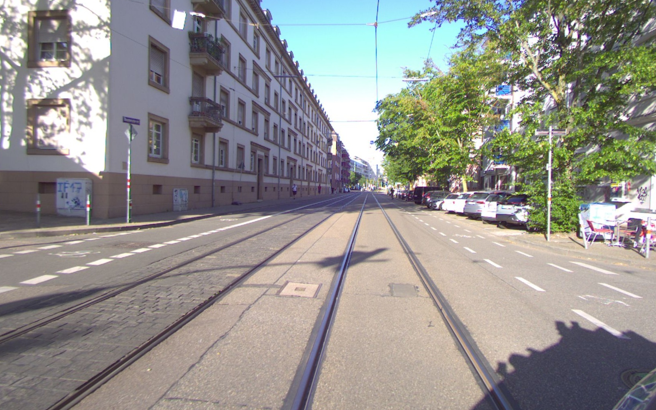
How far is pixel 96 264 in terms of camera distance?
7141 millimetres

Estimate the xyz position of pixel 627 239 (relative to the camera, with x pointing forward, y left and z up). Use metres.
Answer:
(12.56, -9.11, -1.00)

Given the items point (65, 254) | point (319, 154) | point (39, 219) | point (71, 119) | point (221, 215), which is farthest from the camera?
point (319, 154)

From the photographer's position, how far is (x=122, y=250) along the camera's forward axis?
853 centimetres

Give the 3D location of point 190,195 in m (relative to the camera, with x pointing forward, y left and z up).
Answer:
(21.42, 7.40, 0.48)

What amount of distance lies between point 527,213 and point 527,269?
7.09 m

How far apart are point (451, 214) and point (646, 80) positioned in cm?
1506

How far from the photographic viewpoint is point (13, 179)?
49.1 ft

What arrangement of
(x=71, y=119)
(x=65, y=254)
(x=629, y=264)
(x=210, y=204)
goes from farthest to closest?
(x=210, y=204) → (x=71, y=119) → (x=629, y=264) → (x=65, y=254)

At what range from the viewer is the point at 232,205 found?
85.7 ft

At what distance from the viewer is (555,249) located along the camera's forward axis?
11.4m

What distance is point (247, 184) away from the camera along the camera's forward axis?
31.3 m

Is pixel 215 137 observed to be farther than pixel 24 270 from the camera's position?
Yes

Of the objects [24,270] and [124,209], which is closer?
[24,270]

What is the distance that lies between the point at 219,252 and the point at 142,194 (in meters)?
9.85

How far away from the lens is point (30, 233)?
10607mm

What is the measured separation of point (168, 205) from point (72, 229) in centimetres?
765

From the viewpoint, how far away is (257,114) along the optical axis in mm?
33619

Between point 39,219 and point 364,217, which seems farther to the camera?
point 364,217

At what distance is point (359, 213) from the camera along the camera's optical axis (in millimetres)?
22934

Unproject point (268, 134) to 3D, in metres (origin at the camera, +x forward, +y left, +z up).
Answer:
(37.52, 5.63, 6.43)

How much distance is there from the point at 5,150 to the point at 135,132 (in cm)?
468

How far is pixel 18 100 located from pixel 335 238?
13.3 meters
